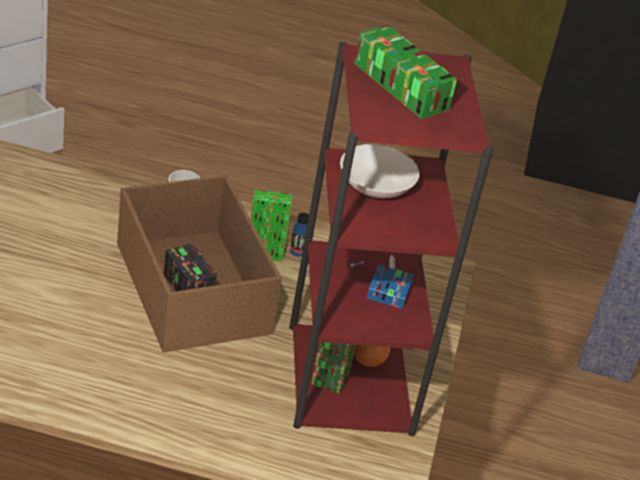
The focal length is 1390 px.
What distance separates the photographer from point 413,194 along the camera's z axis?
9.091 feet

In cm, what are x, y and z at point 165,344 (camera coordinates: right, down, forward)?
(-33.9, 22.9, 303.7)

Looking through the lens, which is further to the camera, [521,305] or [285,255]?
[521,305]

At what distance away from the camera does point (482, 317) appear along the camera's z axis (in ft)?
13.961

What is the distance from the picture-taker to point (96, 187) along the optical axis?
3466 millimetres

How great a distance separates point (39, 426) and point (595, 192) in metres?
2.580

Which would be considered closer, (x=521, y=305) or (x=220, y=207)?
(x=220, y=207)

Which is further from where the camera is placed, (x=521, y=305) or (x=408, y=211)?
(x=521, y=305)

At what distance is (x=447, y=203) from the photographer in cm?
276.4

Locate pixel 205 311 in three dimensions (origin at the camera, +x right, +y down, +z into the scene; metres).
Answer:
(-0.249, 0.156, 3.017)

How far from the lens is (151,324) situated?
310.8cm

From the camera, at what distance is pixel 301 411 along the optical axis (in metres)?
2.900

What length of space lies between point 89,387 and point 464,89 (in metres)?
1.018

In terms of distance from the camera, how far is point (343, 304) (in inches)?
112.71

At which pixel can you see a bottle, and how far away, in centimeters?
(299, 234), 332.6 centimeters

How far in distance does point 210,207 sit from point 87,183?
1.159 ft

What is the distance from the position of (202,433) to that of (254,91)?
7.709ft

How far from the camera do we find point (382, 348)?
3049 millimetres
